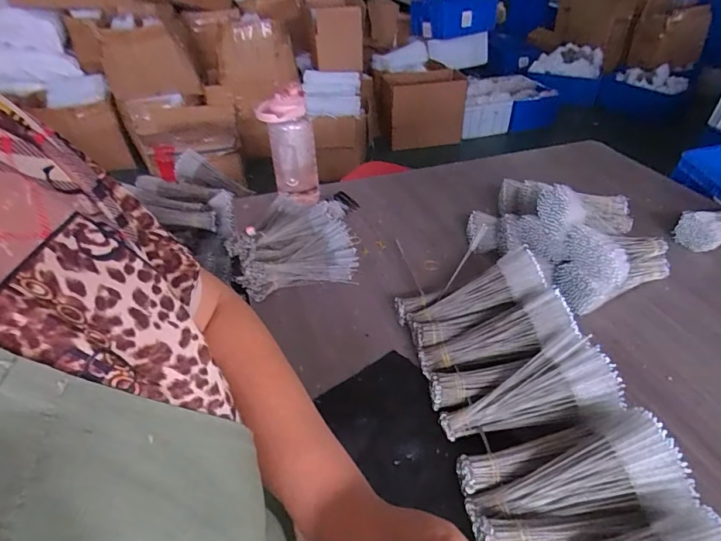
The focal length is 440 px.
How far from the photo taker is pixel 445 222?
3.635 ft

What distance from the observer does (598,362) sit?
0.565 metres

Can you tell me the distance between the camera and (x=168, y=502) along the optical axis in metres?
0.168

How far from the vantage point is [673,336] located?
2.517 ft

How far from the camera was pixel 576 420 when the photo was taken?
573 mm

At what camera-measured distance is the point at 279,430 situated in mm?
315

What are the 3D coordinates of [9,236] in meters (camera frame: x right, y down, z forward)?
(-0.135, -0.013, 0.176)

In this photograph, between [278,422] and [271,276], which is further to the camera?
[271,276]

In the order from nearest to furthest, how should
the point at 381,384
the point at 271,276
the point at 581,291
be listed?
1. the point at 381,384
2. the point at 581,291
3. the point at 271,276

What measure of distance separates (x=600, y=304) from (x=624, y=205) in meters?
0.378

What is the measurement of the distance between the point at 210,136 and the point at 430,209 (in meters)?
1.903

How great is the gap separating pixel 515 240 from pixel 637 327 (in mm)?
282

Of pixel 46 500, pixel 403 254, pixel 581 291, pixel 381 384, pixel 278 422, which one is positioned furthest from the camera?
pixel 403 254

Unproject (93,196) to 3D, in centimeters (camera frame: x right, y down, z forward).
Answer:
(-12.4, -3.5, 21.3)

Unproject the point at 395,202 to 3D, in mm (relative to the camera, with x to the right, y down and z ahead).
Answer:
(96, -179, 1170)

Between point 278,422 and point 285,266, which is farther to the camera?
point 285,266

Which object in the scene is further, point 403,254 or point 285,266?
point 403,254

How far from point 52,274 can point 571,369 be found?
0.573 meters

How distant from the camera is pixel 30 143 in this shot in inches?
7.71

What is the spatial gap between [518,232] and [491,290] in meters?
0.241

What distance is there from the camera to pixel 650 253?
870 millimetres

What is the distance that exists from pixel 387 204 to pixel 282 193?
0.276 meters

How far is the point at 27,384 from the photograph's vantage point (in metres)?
0.155
